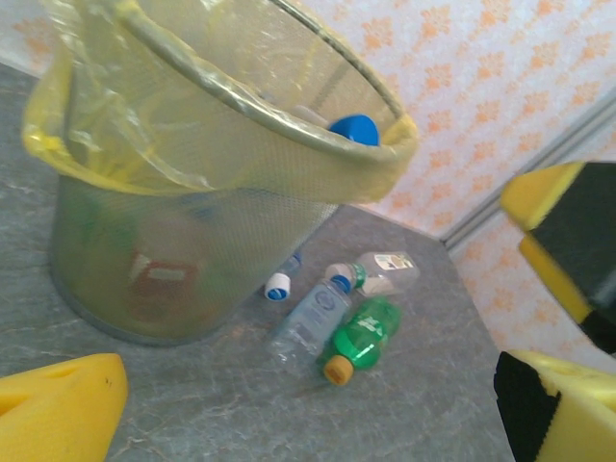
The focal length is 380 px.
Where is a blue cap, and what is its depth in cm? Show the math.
Location: (358, 127)
Opposite edges: (339, 120), (379, 135)
Apparent size = √((379 − 339)² + (135 − 120)²) = 43 px
Physical size ≈ 2.7 cm
Distance from the camera = focal length × physical size ÷ apparent size = 380 × 2.7 ÷ 43 = 23.9 cm
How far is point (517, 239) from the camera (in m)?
0.84
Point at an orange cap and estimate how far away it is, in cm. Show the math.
Location: (339, 370)
Opposite edges: (329, 360), (349, 380)
Apparent size = √((349 − 329)² + (380 − 360)²) = 28 px
Physical size ≈ 3.1 cm
Distance from the camera = focal length × physical size ÷ apparent size = 380 × 3.1 ÷ 28 = 42.1 cm
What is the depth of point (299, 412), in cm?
41.0
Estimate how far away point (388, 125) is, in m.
0.33
